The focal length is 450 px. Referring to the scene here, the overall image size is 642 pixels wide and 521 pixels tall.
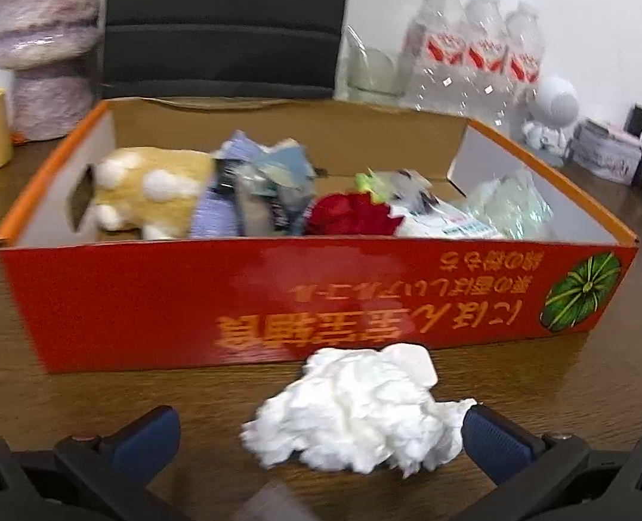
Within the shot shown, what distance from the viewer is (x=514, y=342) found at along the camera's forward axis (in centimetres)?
23.9

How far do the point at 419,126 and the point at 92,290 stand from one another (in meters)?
0.326

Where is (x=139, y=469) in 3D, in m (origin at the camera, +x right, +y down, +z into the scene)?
(-0.050, 0.057, 0.106)

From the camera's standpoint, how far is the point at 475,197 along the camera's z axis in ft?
0.946

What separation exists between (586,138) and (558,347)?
1.804 ft

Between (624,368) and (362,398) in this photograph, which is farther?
(624,368)

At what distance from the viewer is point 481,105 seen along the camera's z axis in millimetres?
572

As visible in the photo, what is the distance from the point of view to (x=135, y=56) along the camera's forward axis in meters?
0.407

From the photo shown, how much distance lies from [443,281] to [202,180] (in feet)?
0.458

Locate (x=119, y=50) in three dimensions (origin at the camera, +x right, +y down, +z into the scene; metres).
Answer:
(-0.210, -0.225, 0.399)

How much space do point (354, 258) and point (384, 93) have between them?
0.415m

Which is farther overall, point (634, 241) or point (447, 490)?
point (634, 241)

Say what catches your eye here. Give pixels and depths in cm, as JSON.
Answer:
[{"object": "crumpled tissue", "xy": [355, 412], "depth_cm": 15.3}, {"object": "box", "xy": [313, 300], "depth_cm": 18.3}]

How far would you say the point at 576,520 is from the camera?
5.4cm

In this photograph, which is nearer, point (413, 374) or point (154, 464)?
point (154, 464)

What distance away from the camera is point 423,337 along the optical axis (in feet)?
0.706

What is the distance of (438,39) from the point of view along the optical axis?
1.641 feet

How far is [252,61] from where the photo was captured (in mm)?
435
